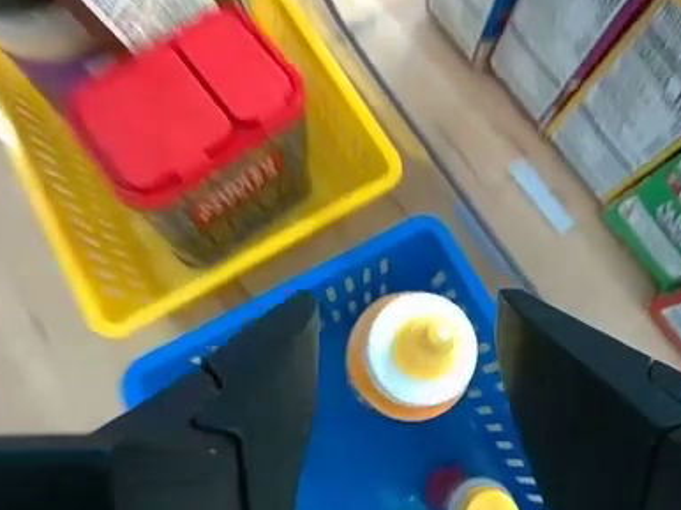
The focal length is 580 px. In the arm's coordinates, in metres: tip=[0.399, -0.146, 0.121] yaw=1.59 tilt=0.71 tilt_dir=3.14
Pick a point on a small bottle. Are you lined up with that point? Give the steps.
Small bottle: pixel (413, 343)
Spot straight below the gripper: (411, 341)
Gap right in the image ≈ 0.001 m
Gap up in the image ≈ 0.000 m
Image right, in the arm's axes = (cos(yaw), sin(yaw)) = (cos(1.59), sin(1.59)) = (-0.019, 1.000)
Image up, in the arm's axes = (-sin(yaw), cos(yaw)) = (-1.000, -0.019)
Move = gap right * image right + gap up * image up = 0.001 * (-0.019, 1.000) + 0.000 * (-1.000, -0.019) = (0.000, 0.001) m
New position = tip + move = (0.399, -0.146) + (0.000, 0.001) = (0.399, -0.145) m
Distance to move = sqrt(0.000^2 + 0.001^2) = 0.001 m
Lined up (within 0.02 m)? 0.001 < 0.02, so yes
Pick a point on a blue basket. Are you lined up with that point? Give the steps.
Blue basket: pixel (362, 502)
Spot straight below the gripper: (411, 341)
Gap right in the image ≈ -0.010 m
Gap up in the image ≈ -0.044 m
Image right, in the arm's axes = (cos(yaw), sin(yaw)) = (cos(1.59), sin(1.59)) = (-0.019, 1.000)
Image up, in the arm's axes = (-sin(yaw), cos(yaw)) = (-1.000, -0.019)
Move = gap right * image right + gap up * image up = -0.010 * (-0.019, 1.000) + (-0.044) * (-1.000, -0.019) = (0.044, -0.009) m
New position = tip + move = (0.399, -0.146) + (0.044, -0.009) = (0.443, -0.155) m
Distance to move = sqrt(0.044^2 + (-0.009)^2) = 0.045 m
Lined up (within 0.02 m)? 0.045 >= 0.02, so no
